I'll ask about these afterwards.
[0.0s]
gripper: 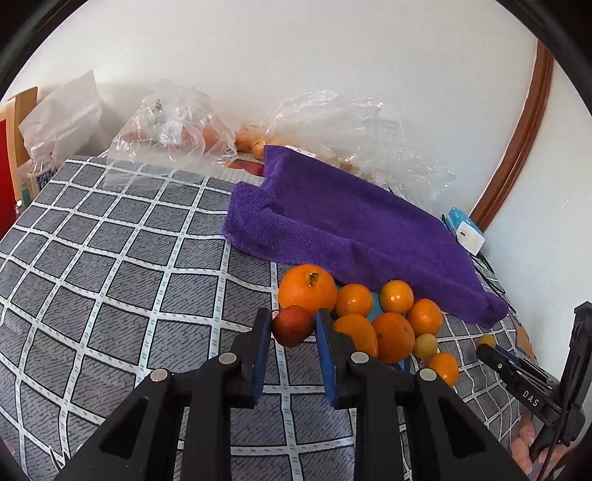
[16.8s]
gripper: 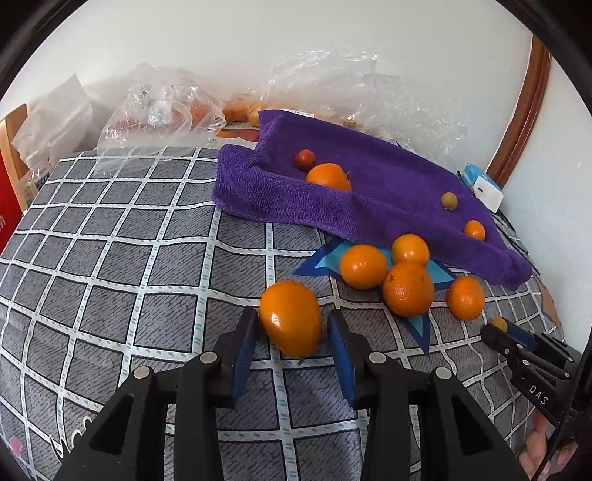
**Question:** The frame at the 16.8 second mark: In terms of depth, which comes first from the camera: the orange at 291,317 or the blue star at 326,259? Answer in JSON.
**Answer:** {"answer": "orange"}

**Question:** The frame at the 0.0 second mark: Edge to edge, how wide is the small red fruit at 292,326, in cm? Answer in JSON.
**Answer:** {"answer_cm": 1.9}

